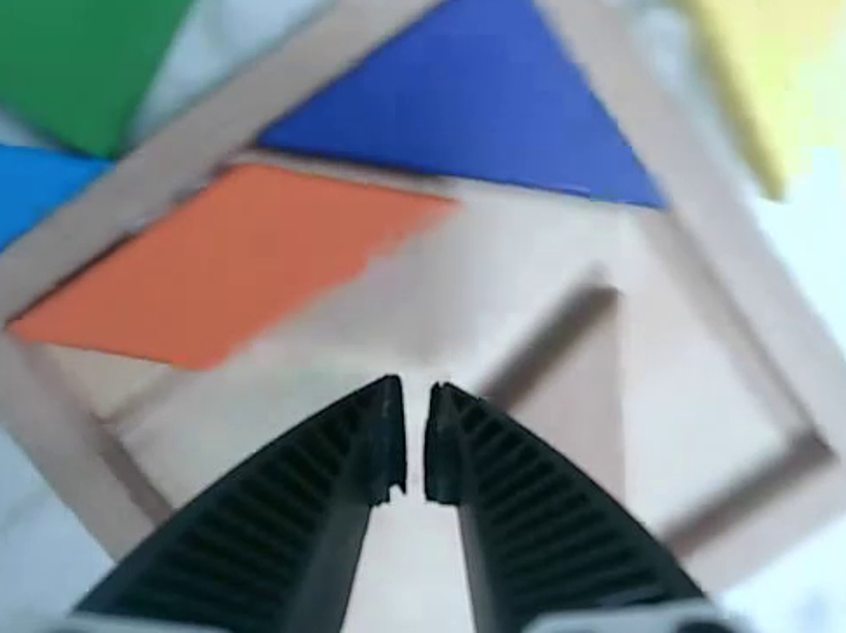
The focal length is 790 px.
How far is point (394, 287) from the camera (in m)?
0.138
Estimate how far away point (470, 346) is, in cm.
14.0
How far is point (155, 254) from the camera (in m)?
0.127
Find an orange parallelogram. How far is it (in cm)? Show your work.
Pixel: (223, 259)
Edges: (188, 199), (270, 326)
Size in pixels = sqrt((270 - 188)**2 + (326 - 199)**2) = 151 px
Actual size ~ 2.4 cm
Distance = focal length * actual size / size in pixels = 790 * 2.4 / 151 = 12.6 cm
